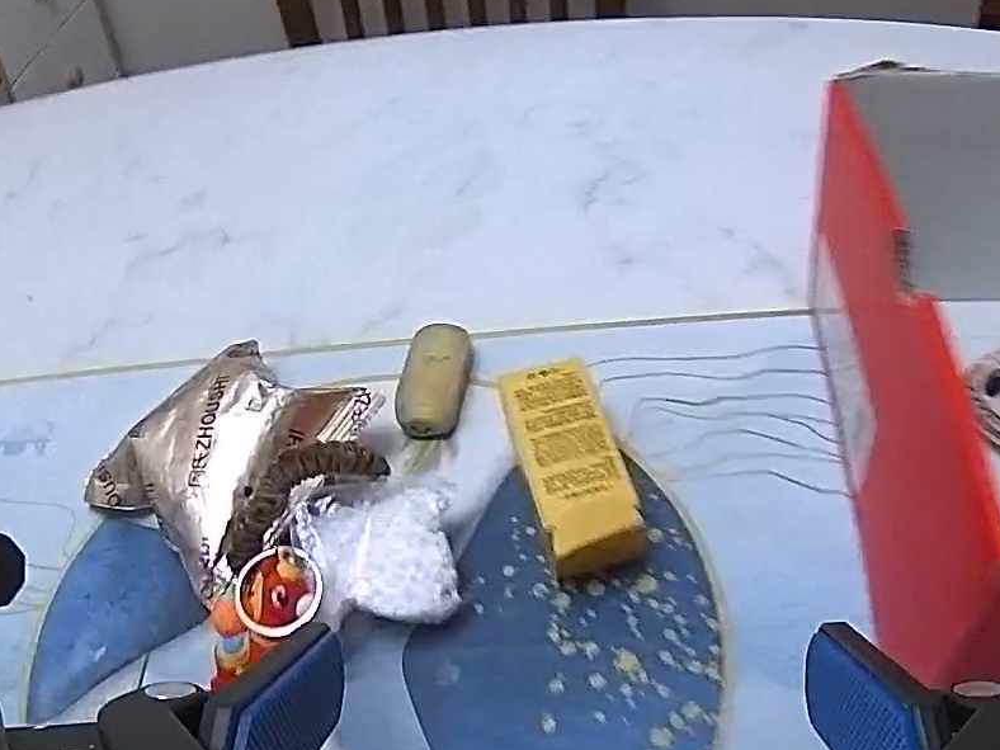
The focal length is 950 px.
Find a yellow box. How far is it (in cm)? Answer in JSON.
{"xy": [574, 462], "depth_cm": 30.5}
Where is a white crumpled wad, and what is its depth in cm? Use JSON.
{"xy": [396, 557], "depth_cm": 29.3}
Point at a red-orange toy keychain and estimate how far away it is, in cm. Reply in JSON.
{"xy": [269, 595], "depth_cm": 28.0}
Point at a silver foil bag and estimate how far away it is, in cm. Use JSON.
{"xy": [193, 443], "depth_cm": 32.1}
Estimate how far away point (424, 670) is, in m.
0.291
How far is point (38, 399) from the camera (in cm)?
39.1
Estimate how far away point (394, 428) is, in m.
0.362
